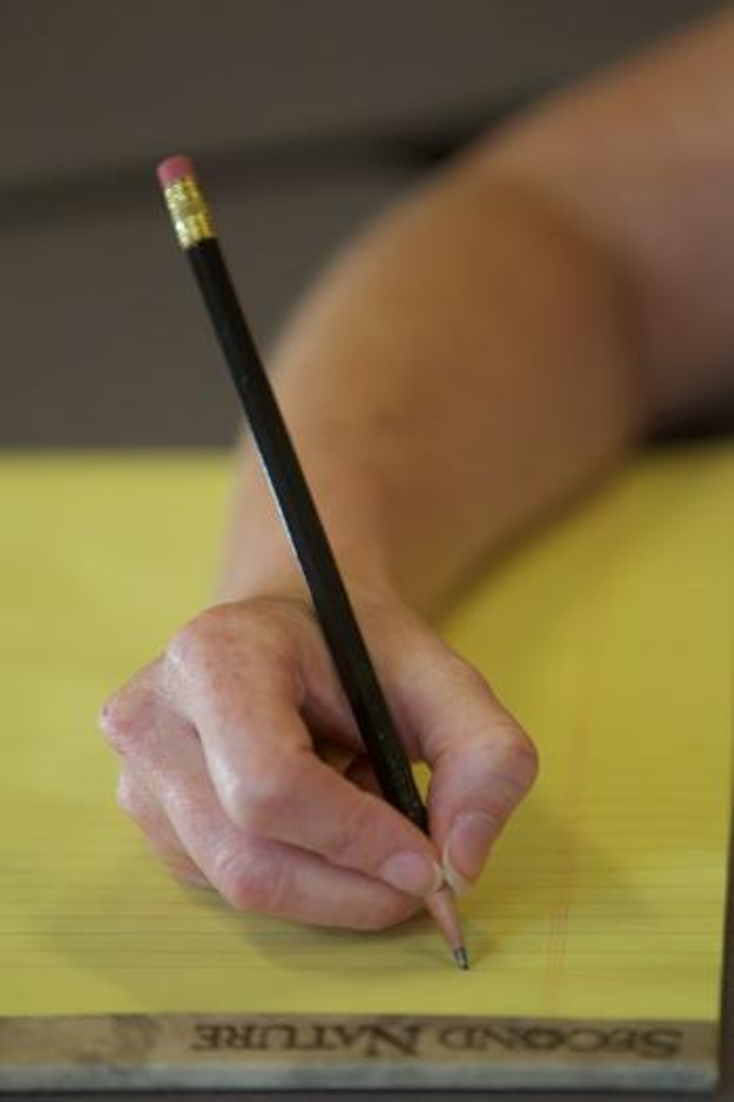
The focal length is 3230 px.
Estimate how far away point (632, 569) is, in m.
0.834
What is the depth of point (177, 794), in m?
0.657
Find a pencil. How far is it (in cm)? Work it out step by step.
Position in the image: (303, 515)
Edge pixels: (170, 162), (466, 962)
Size in the image = sqrt((466 - 170)^2 + (962 - 162)^2) = 853 px
Physical size ≈ 17.5 cm
Distance from the camera = focal length * physical size / size in the image = 3230 * 17.5 / 853 = 66.3 cm
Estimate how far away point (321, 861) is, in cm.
64.4
